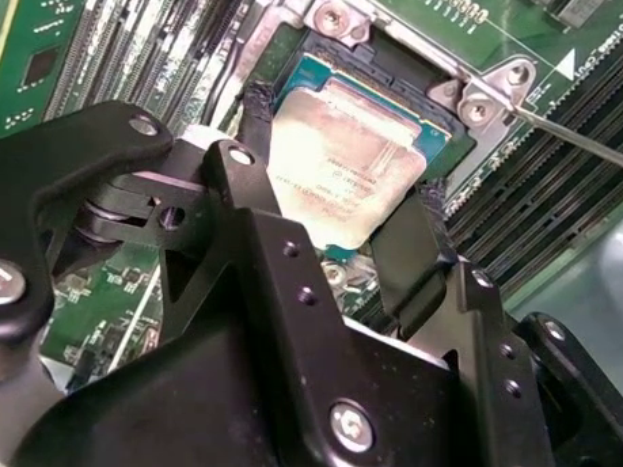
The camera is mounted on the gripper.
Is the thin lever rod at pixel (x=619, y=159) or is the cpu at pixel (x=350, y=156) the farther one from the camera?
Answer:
cpu
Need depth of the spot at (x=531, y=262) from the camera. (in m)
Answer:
0.182
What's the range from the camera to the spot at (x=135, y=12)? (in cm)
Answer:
13.1
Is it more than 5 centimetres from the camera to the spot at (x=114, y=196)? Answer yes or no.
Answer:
yes
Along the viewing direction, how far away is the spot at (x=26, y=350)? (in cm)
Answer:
6.2
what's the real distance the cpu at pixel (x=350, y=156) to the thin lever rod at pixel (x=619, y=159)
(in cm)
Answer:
6.2
